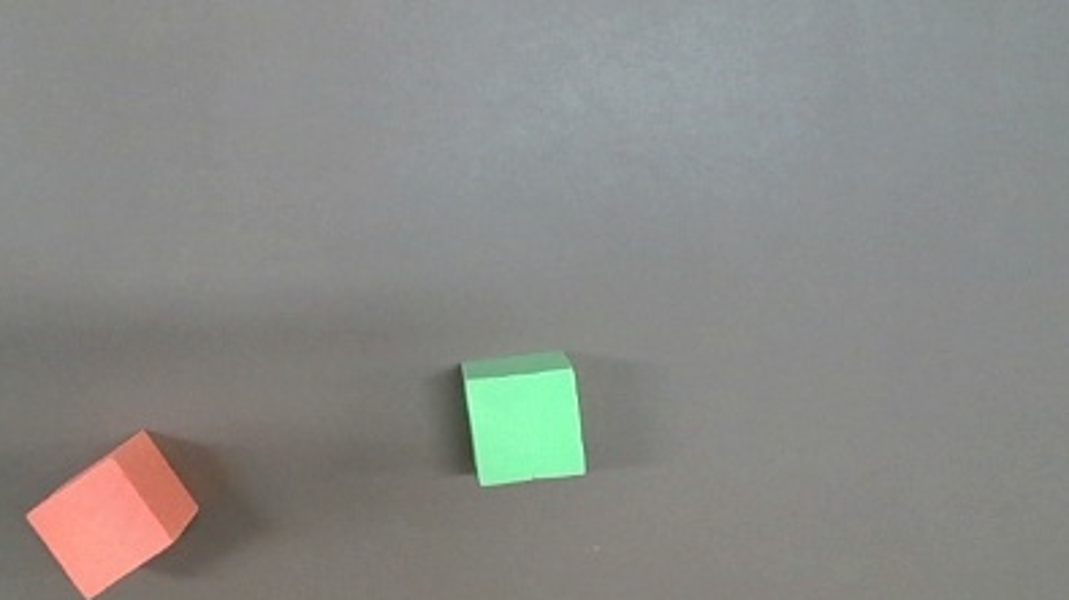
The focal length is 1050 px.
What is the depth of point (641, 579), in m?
0.636
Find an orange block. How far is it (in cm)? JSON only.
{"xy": [123, 511], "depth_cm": 57.9}
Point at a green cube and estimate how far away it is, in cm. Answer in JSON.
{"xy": [522, 397], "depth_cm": 56.3}
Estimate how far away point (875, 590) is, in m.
0.634
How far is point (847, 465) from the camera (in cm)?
62.6
